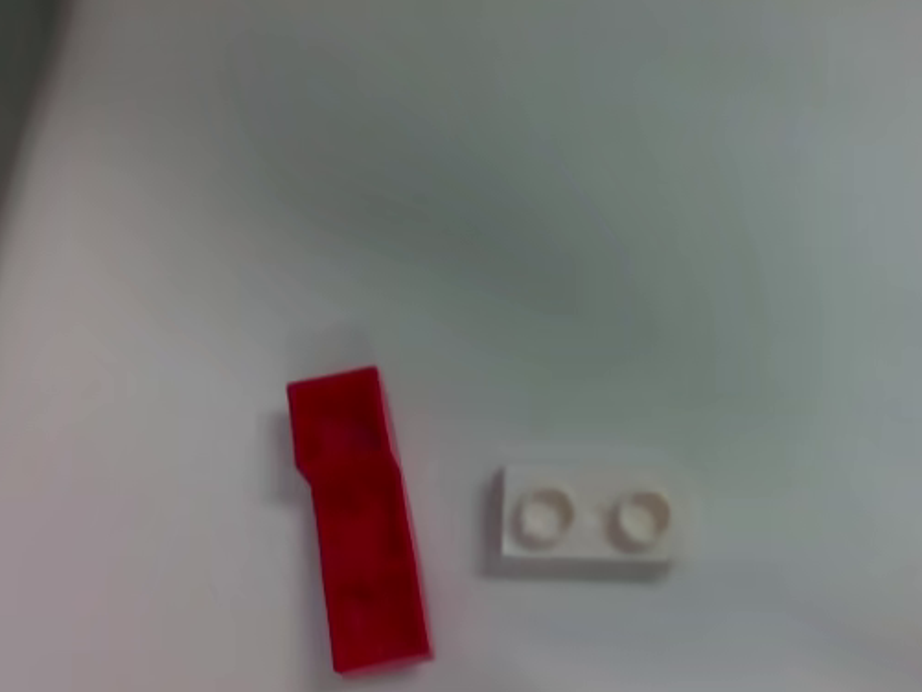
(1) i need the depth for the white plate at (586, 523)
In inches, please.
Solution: About 7 in.
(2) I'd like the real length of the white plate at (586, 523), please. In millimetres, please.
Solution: 30 mm.
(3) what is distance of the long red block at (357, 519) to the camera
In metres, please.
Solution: Close to 0.19 m.
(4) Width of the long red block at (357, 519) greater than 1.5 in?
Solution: no
